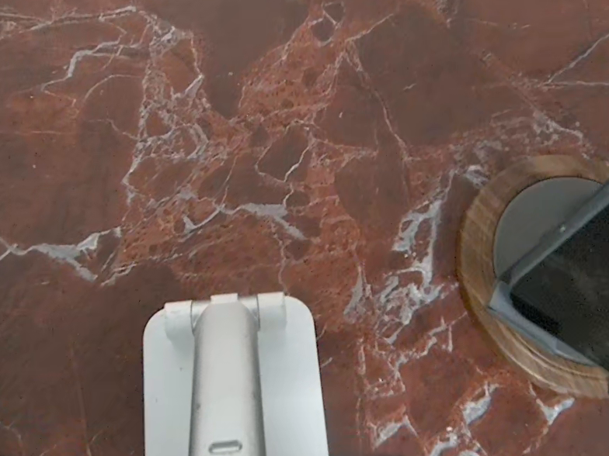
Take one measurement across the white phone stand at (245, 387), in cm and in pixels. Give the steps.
Physical size ≈ 6.6 cm
Endpoints: (145, 396), (320, 382)
Size in pixels = √((320 − 145)² + (396 − 382)²) = 176 px
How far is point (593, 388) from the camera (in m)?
0.199
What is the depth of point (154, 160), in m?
0.233
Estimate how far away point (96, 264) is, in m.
0.219
